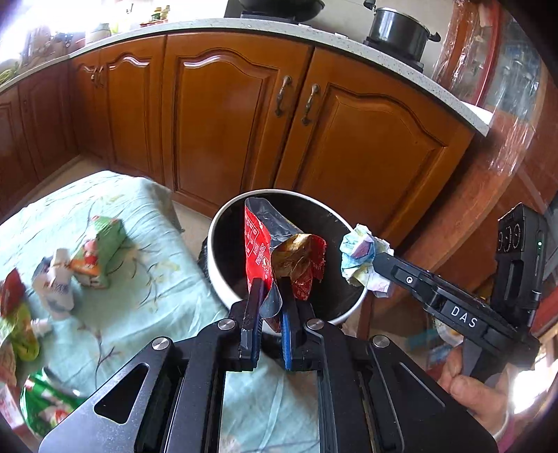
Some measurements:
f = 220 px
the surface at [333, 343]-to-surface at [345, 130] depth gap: 407 mm
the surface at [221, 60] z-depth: 436 mm
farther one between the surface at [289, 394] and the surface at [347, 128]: the surface at [347, 128]
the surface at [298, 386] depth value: 176 mm
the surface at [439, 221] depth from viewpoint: 520 mm
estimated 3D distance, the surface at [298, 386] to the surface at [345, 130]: 528 mm
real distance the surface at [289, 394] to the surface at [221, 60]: 685 mm
